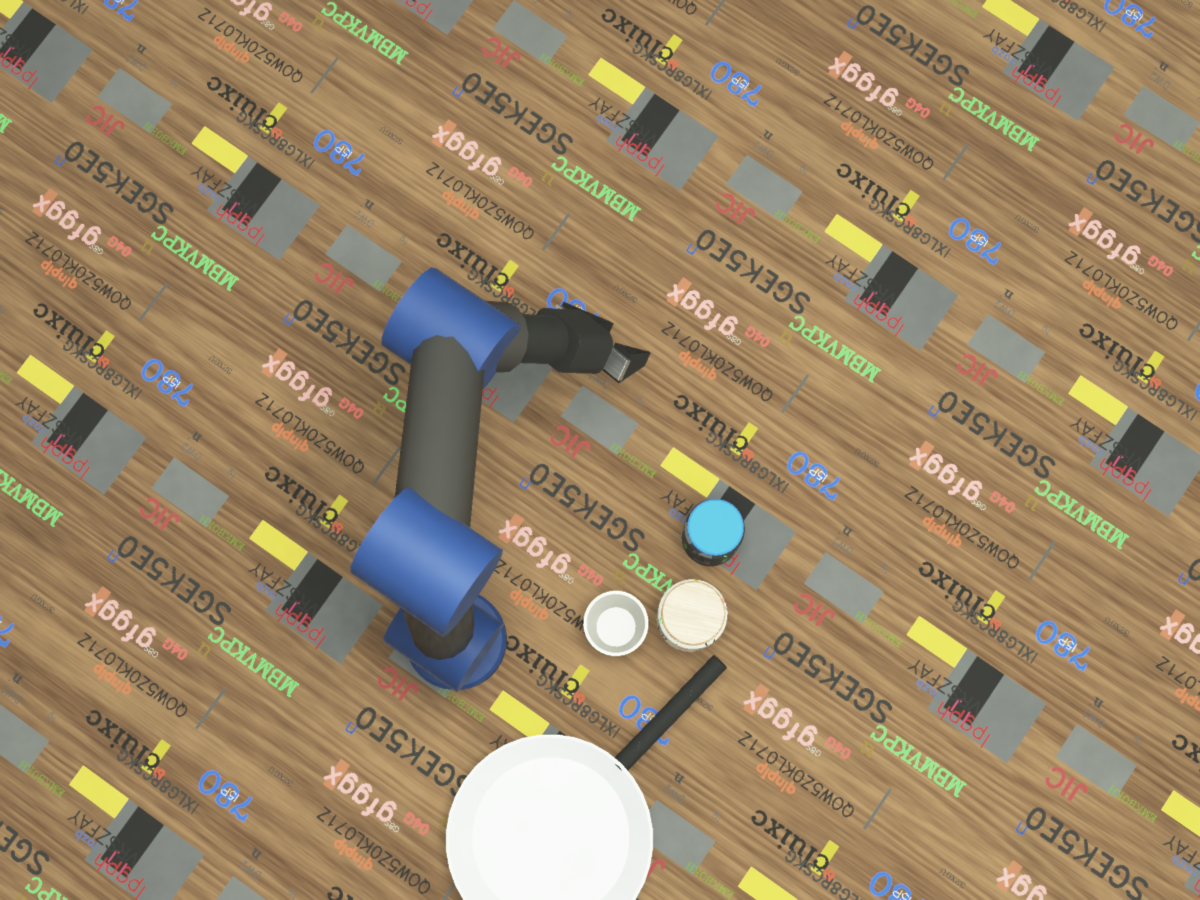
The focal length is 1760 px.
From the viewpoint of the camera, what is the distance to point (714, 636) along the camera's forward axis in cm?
201.3

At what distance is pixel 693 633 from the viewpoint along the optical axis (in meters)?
2.013

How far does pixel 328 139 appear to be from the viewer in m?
2.224

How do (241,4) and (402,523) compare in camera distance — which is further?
(241,4)

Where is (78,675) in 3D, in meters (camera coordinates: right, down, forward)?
(-0.628, 0.272, 2.122)

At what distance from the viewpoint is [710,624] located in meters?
2.014

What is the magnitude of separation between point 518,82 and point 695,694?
80.2cm

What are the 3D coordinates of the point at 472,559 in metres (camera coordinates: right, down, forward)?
(-0.109, 0.093, 1.501)

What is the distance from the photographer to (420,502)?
1525 millimetres

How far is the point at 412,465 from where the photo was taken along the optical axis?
1.565 metres

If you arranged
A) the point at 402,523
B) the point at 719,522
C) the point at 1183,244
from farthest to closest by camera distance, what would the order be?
the point at 1183,244
the point at 719,522
the point at 402,523

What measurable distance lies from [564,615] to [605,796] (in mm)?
220

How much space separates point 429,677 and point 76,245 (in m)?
0.705

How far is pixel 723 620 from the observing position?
2016 mm

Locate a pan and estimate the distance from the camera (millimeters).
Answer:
(560, 815), 2086 millimeters

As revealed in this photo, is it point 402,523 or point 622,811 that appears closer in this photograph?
point 402,523

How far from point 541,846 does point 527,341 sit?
2.225 feet

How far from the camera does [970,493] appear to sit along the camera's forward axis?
2.145 metres
